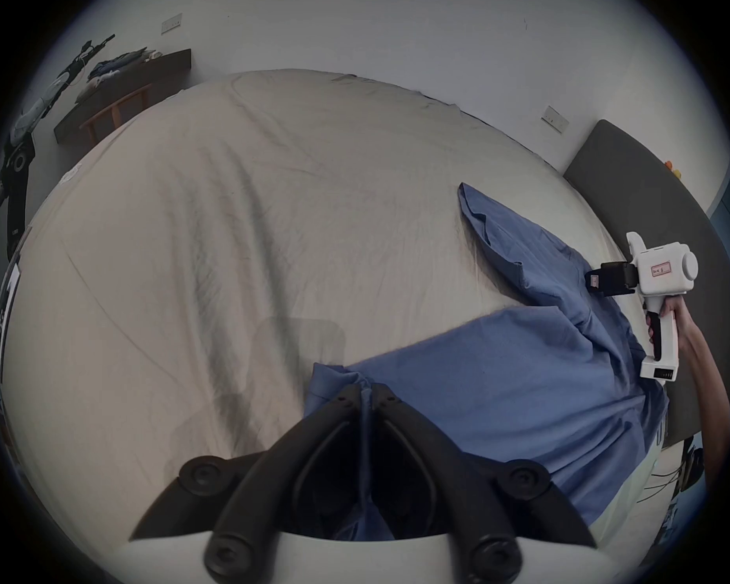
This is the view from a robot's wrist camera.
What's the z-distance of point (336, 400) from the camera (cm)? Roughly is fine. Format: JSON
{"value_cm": 9}
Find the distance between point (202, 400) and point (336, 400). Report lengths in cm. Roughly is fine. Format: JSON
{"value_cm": 8}
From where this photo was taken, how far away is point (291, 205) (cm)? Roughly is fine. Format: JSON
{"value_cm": 17}
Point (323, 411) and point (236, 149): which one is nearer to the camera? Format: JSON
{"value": "point (323, 411)"}
